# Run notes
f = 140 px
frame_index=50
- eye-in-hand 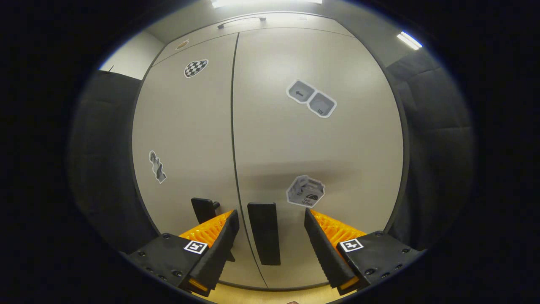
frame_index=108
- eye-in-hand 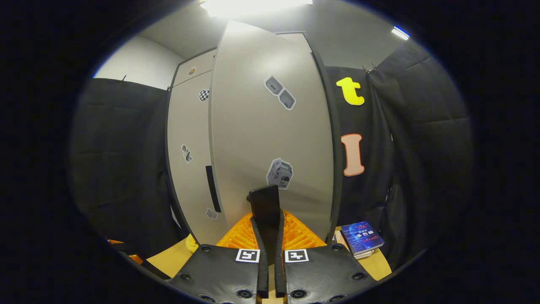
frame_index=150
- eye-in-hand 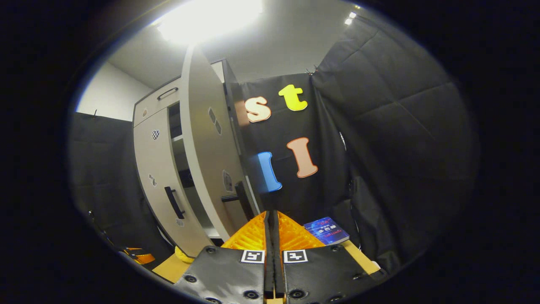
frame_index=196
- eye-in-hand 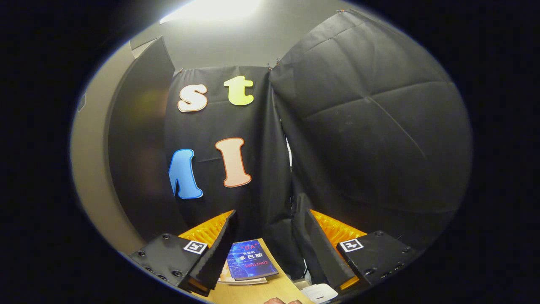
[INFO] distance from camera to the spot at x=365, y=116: 294 millimetres
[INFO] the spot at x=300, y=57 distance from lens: 503 millimetres
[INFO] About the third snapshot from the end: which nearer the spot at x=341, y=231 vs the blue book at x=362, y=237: the blue book at x=362, y=237
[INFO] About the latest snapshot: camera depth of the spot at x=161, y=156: 370 millimetres
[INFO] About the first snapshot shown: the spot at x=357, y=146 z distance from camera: 140 millimetres
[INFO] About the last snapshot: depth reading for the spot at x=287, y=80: 626 millimetres
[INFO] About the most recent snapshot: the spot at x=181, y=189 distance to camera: 562 millimetres
